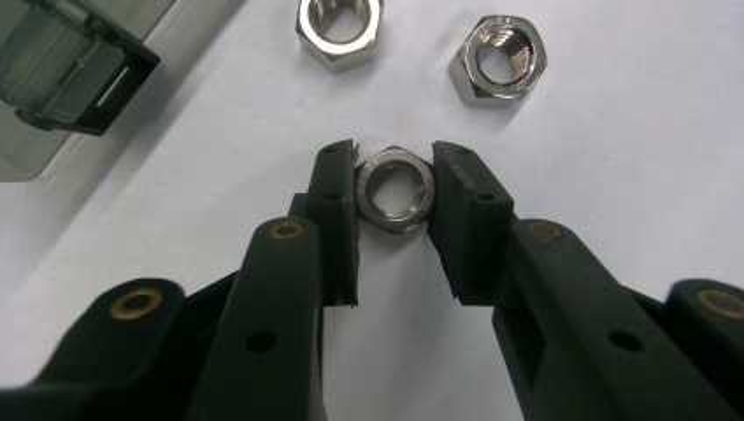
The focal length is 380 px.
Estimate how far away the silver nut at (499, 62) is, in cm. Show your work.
Real span ≈ 2.1 cm
Opposite edges: (465, 40), (532, 85)
Span in the image = √((532 − 465)² + (85 − 40)²) = 81 px
Distance from the camera = focal length × real span ÷ span in the image = 380 × 2.1 ÷ 81 = 9.9 cm
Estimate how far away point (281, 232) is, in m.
0.08
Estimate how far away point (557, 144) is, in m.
0.11
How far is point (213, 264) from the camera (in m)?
0.11
